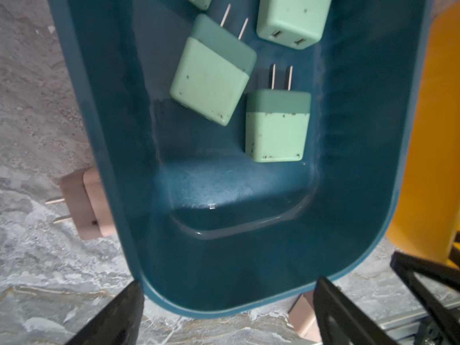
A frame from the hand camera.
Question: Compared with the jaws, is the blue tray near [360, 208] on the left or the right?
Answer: Going by the photo, right.

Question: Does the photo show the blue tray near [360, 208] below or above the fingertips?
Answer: In the photo, the blue tray near [360, 208] is above the fingertips.

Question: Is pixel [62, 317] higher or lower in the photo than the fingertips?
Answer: Pixel [62, 317] is lower in the photo.

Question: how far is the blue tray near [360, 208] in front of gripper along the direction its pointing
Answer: 55 millimeters forward.

